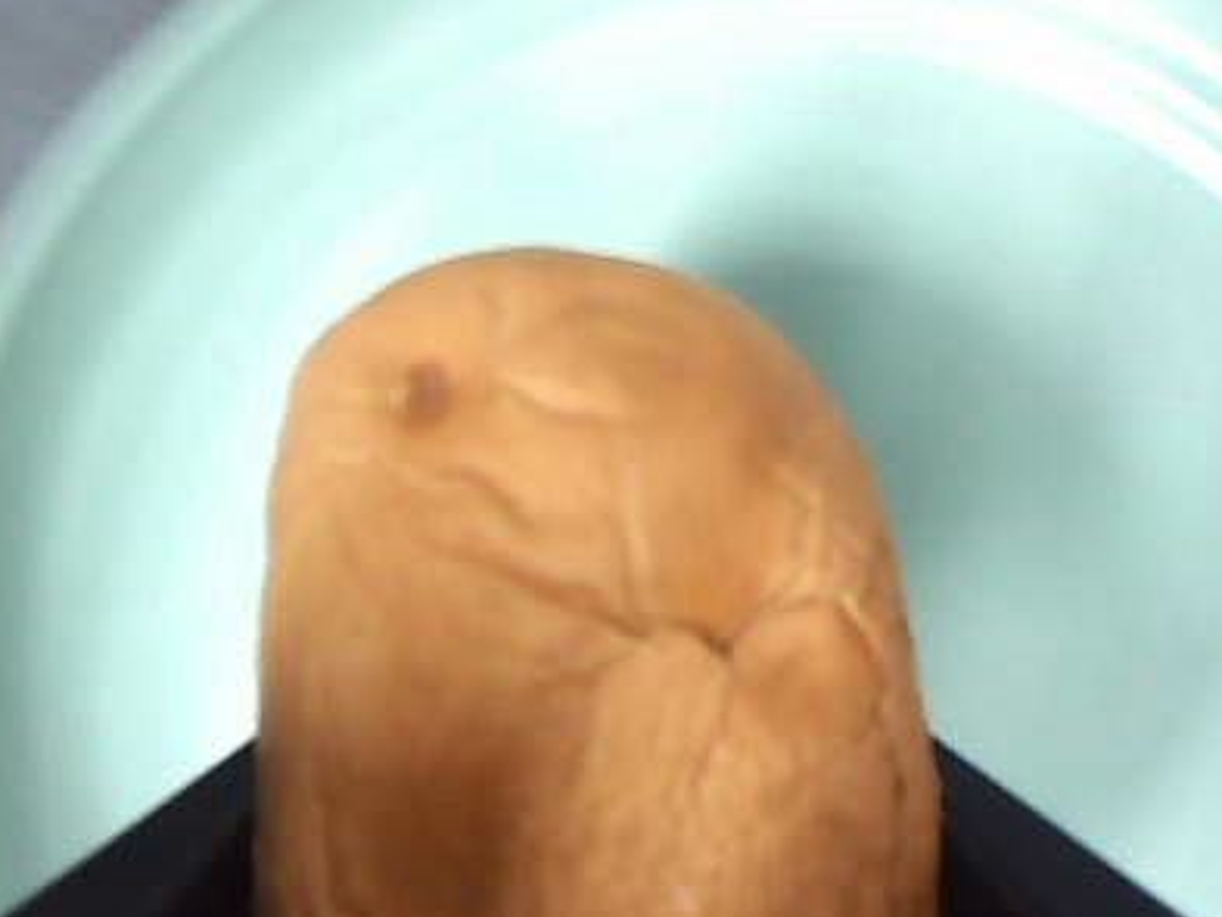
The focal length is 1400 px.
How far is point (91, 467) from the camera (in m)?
0.175
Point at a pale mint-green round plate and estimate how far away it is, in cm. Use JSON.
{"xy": [1136, 188], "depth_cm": 16.5}
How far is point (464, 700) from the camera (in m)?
0.093
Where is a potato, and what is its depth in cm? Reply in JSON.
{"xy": [598, 825], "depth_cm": 9.1}
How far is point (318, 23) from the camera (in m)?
0.172
